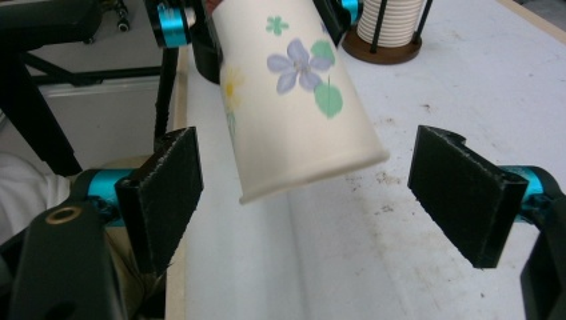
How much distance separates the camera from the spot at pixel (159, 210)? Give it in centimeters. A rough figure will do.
Approximately 8 centimeters
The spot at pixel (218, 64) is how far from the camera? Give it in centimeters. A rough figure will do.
Approximately 12 centimeters
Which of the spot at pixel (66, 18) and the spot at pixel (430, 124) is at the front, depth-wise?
The spot at pixel (430, 124)
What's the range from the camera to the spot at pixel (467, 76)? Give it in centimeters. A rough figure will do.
Approximately 35 centimeters
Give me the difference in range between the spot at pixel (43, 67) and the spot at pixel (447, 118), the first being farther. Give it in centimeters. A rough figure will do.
Approximately 94 centimeters
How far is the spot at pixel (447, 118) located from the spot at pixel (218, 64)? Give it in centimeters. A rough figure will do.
Approximately 27 centimeters
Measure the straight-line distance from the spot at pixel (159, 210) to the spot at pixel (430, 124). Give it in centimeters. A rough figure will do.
Approximately 29 centimeters
